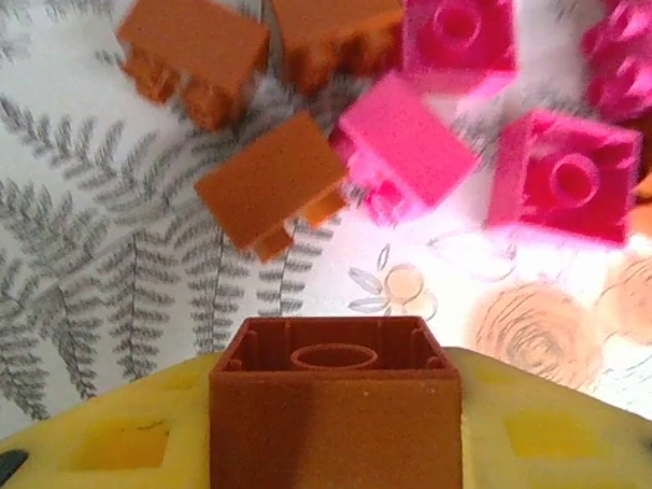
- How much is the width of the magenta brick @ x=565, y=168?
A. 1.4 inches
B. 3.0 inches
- A
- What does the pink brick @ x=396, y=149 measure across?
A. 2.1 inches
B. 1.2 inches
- B
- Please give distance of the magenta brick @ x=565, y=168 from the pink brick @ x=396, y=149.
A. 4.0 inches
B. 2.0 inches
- B
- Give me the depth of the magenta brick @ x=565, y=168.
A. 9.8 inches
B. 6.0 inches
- B
